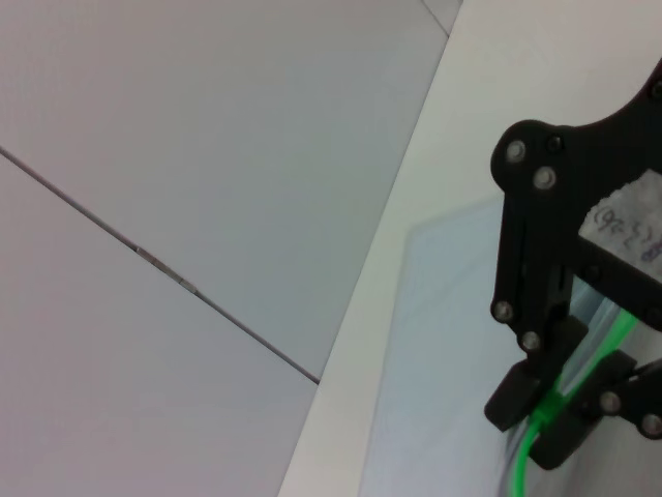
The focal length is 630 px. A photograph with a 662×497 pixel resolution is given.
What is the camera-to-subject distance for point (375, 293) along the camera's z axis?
50.1cm

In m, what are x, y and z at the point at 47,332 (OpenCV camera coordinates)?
(-0.146, 0.043, 0.334)

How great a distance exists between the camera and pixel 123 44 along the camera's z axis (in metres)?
0.395

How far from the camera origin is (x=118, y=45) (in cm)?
39.3

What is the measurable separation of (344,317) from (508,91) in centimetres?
23.6

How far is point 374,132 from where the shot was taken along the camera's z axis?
1.865 feet

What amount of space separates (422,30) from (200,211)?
349 millimetres

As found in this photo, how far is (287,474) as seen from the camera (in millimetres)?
436

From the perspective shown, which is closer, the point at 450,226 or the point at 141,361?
the point at 141,361

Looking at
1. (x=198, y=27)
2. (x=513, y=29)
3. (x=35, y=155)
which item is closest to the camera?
(x=35, y=155)

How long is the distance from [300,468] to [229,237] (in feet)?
0.544

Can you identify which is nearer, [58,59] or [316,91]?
[58,59]

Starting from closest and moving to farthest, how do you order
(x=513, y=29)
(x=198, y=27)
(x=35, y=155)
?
(x=35, y=155) → (x=198, y=27) → (x=513, y=29)

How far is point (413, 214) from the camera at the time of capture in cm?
53.2

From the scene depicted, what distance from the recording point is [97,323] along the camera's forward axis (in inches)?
14.04

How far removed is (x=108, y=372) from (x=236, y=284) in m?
0.107

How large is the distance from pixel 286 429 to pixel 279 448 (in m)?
0.014

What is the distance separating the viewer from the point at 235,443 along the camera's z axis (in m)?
0.412

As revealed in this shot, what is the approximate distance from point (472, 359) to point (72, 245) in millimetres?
243

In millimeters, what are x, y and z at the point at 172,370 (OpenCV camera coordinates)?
(-93, 73, 387)

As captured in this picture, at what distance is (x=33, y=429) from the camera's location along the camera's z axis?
322 millimetres

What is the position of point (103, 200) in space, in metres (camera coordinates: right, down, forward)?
(-0.129, -0.030, 0.371)

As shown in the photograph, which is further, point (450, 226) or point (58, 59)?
point (450, 226)
